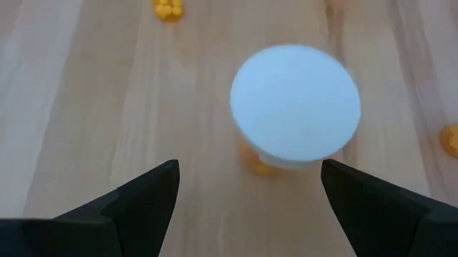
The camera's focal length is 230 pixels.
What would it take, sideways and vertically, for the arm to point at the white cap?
1.3 cm right / 3.7 cm up.
